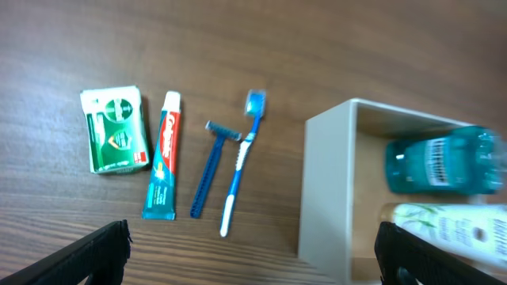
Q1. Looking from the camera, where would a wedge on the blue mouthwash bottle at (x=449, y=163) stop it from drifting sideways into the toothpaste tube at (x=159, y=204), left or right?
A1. left

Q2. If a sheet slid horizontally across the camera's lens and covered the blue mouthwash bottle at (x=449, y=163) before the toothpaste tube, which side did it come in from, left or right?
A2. right

